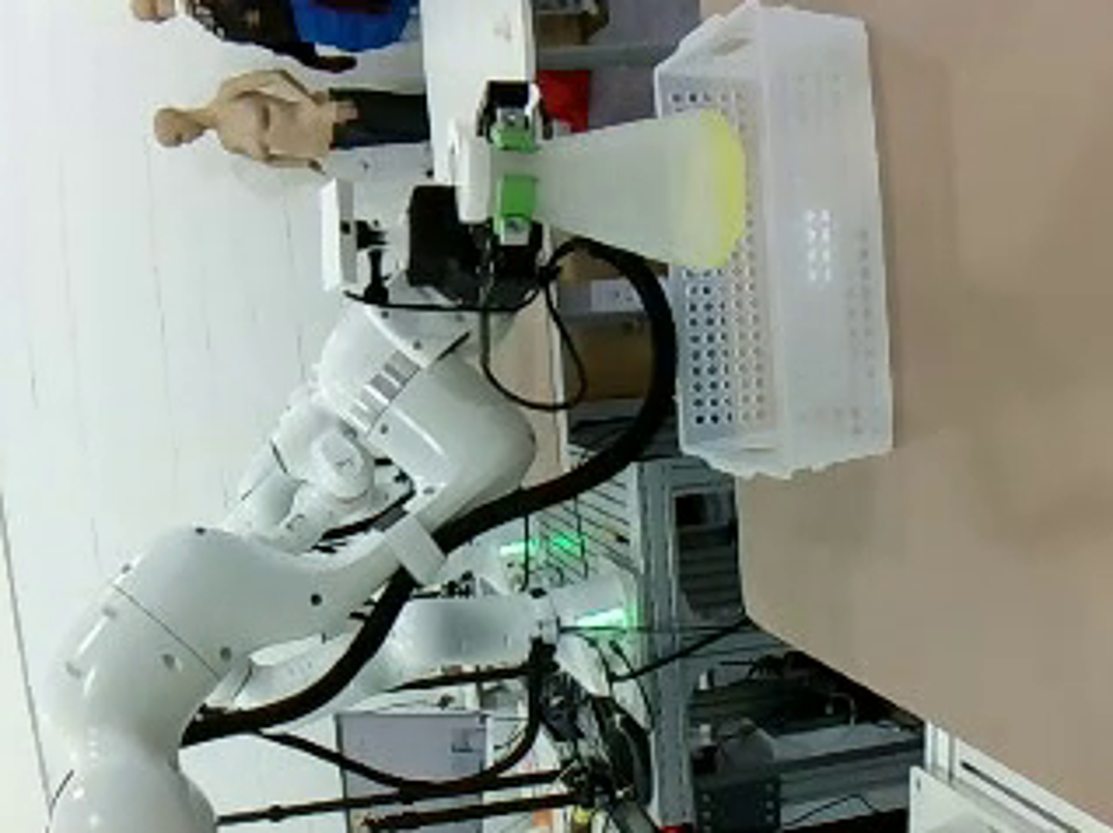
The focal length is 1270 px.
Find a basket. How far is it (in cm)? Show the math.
Position in the image: (785, 334)
Opposite edges: (759, 0), (790, 475)
Size in pixels = √((790 - 759)² + (475 - 0)²) = 476 px
Real size ≈ 28.2 cm
Distance from the camera = focal length · real size / size in pixels = 1270 · 28.2 / 476 = 75.2 cm
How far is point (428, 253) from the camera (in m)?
0.818
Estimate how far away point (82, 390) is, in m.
4.491
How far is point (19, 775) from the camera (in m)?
4.604
